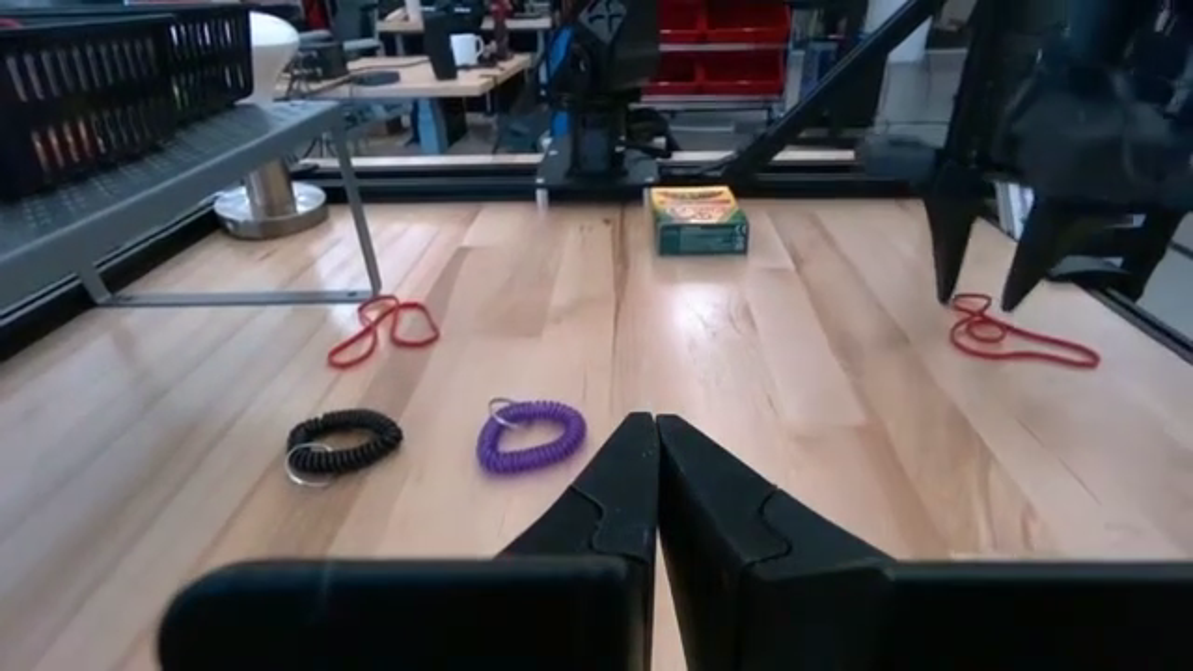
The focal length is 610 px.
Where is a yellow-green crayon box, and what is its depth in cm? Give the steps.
Pixel: (701, 226)
Edge pixels: (653, 220), (746, 220)
Apparent span = 746 - 653 = 93 px
Actual span: about 7.4 cm
Distance = focal length * actual span / apparent span = 610 * 7.4 / 93 = 48.5 cm
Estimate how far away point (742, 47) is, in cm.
367.0
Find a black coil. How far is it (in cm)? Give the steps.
Pixel: (317, 463)
Edge pixels: (287, 442), (399, 442)
Apparent span = 399 - 287 = 112 px
Actual span: about 5.4 cm
Distance = focal length * actual span / apparent span = 610 * 5.4 / 112 = 29.4 cm
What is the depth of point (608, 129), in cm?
58.7
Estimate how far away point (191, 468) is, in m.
0.293
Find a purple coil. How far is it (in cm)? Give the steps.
Pixel: (532, 410)
Edge pixels: (479, 437), (584, 437)
Apparent span = 584 - 479 = 105 px
Actual span: about 5.2 cm
Distance = focal length * actual span / apparent span = 610 * 5.2 / 105 = 30.2 cm
